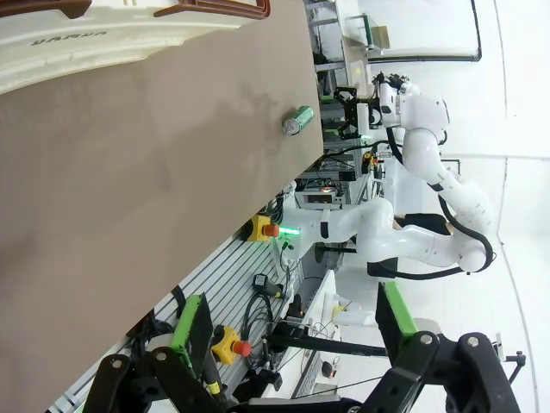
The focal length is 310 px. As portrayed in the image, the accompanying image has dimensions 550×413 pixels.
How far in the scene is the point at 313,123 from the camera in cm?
104.0

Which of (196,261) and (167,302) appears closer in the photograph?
(196,261)

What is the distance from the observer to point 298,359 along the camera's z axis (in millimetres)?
1125

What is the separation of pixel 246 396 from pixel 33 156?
2.858 feet

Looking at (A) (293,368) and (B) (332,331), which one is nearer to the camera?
(A) (293,368)

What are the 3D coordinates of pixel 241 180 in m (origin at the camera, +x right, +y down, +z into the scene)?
(-0.069, -0.054, 0.650)

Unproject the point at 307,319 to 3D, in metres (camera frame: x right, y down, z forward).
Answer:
(0.124, 0.431, 1.137)

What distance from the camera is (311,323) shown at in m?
1.157

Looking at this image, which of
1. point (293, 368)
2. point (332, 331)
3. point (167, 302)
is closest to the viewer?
point (167, 302)

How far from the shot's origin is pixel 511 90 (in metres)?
2.882

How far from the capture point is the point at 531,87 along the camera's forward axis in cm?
271.0

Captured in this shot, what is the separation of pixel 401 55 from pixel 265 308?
143.85 inches

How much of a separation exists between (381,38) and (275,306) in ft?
9.039

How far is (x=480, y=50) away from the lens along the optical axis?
2865 millimetres

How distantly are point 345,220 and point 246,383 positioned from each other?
0.620 m

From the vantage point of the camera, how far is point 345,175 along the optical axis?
2.751 metres

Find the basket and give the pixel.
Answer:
(128,34)

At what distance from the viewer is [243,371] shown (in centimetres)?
91.7
